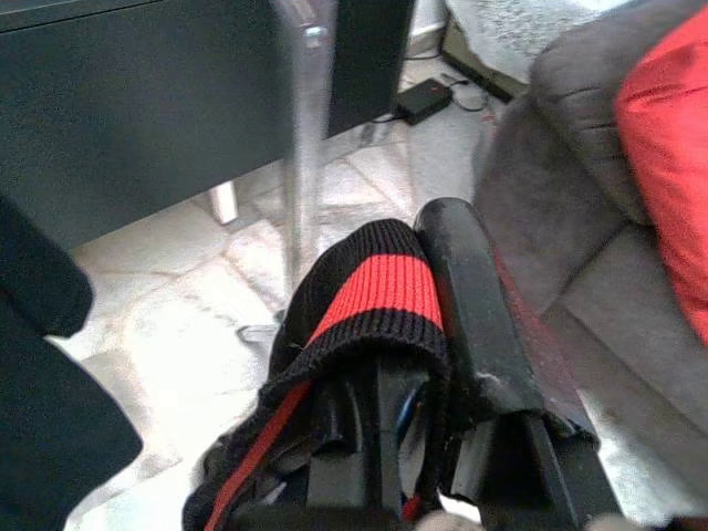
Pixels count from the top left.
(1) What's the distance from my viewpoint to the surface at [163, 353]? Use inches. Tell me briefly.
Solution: Somewhere near 31.4 in.
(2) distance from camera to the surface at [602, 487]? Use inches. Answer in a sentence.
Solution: It's roughly 2.7 in from the lens.
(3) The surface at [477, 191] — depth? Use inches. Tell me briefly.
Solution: Close to 29.8 in.
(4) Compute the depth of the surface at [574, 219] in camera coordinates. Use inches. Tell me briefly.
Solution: Estimated at 23.7 in.
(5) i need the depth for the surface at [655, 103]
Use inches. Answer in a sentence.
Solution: Its depth is about 16.8 in.
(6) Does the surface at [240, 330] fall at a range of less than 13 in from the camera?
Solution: Nope.
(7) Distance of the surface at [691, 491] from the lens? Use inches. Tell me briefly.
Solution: About 29.7 in.
